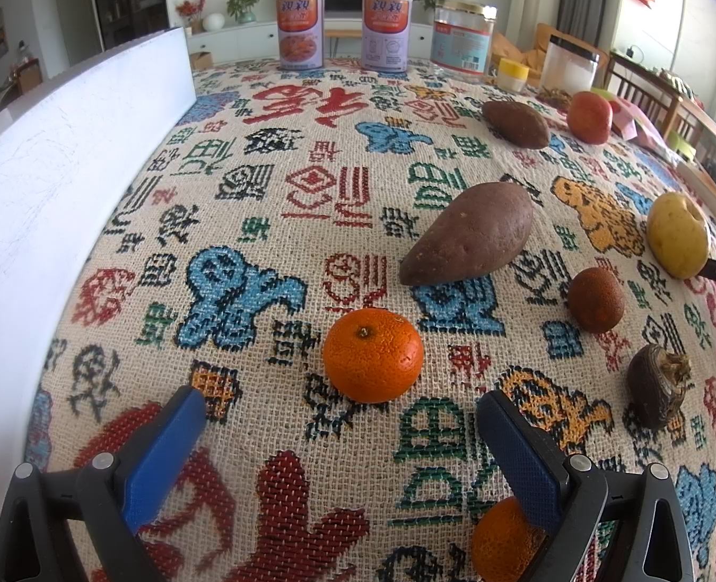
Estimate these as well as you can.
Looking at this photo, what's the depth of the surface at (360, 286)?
14.5 cm
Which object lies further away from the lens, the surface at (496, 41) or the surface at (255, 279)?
The surface at (496, 41)
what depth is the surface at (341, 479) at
9.5 cm
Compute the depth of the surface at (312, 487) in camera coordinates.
9.3 cm
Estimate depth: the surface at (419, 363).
10.4 cm
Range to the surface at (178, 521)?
7.9 cm
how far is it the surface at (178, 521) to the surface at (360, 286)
12.1 cm
